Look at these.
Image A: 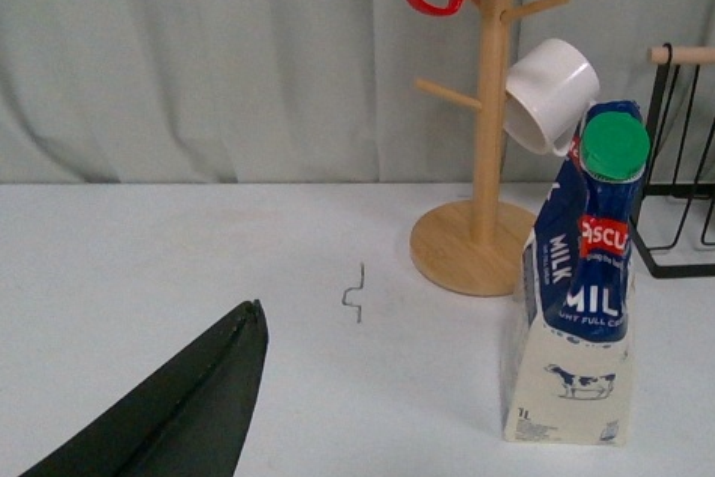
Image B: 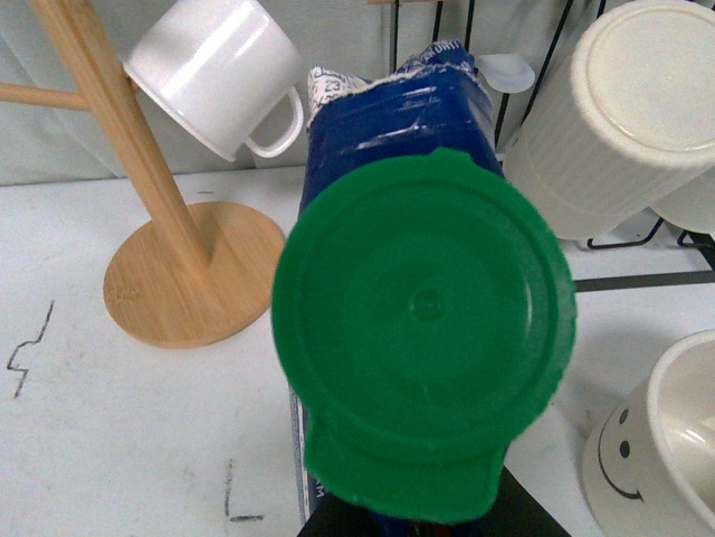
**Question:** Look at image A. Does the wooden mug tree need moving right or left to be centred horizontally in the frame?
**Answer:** left

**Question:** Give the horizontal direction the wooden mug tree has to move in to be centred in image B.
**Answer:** right

